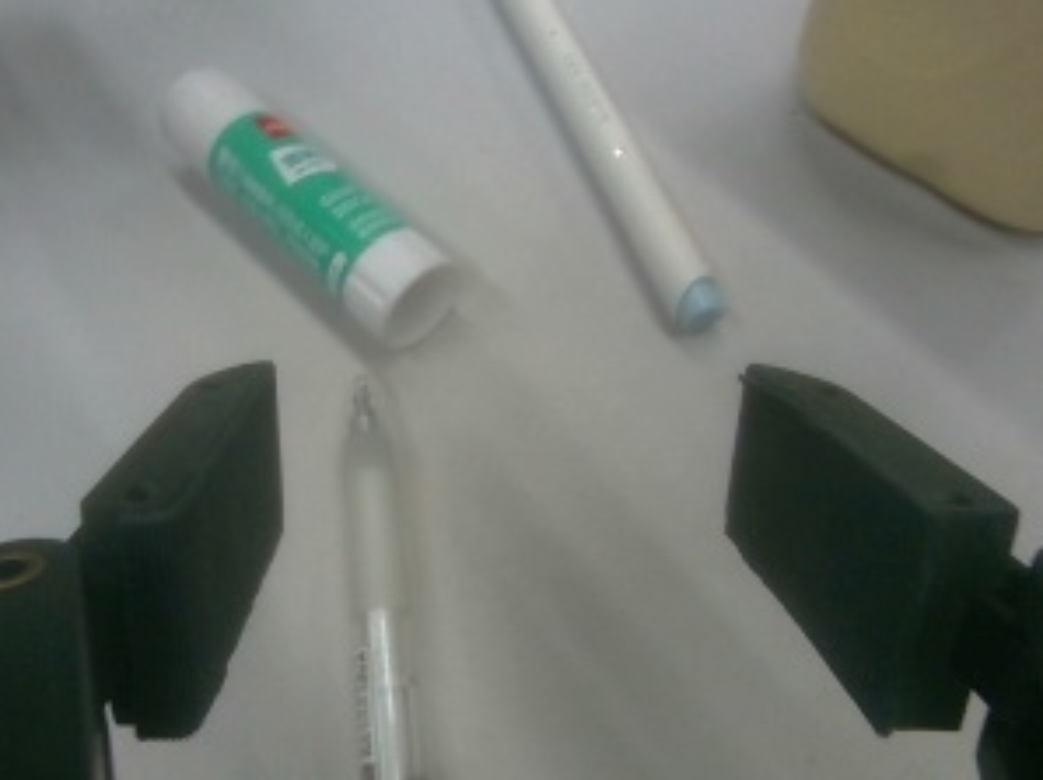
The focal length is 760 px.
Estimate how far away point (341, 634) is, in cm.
15.8
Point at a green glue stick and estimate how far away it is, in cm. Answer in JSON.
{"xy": [379, 264], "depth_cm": 16.9}
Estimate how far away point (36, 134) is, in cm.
23.6
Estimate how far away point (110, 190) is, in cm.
22.2
